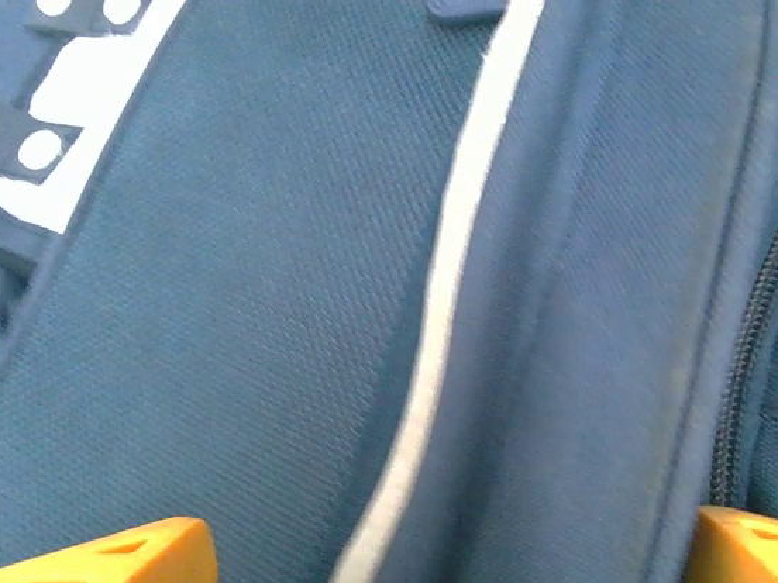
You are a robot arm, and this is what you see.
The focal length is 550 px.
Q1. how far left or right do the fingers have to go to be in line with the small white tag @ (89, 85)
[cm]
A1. left 12.3 centimetres

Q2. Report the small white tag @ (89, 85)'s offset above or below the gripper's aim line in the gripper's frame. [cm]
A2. up 6.7 centimetres

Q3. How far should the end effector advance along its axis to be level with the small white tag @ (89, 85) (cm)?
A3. ~13.6 centimetres

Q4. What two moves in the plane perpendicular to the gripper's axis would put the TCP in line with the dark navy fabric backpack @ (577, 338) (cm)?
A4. right 2.1 centimetres, up 3.1 centimetres

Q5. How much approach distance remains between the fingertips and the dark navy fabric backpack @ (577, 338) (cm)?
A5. ~1.5 centimetres

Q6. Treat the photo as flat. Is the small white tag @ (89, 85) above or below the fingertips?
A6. above

